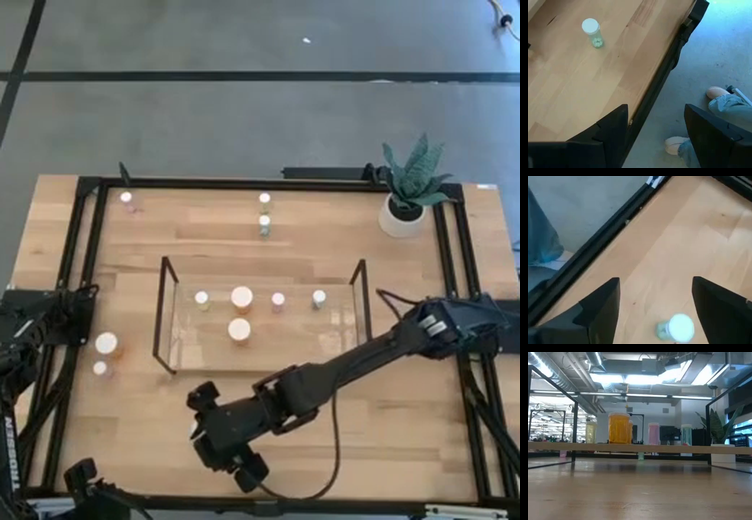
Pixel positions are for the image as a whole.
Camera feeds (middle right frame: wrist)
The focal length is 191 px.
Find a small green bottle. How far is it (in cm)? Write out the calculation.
Location: (676, 328)
Edge pixels: (675, 314), (675, 341)
Span in the image = 341 − 314 = 27 px
Physical span ≈ 2.5 cm
Depth = focal length × physical span / span in the image = 191 × 2.5 / 27 = 17.7 cm
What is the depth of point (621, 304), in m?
0.245
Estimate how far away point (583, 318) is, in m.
0.062
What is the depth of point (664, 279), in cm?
26.8
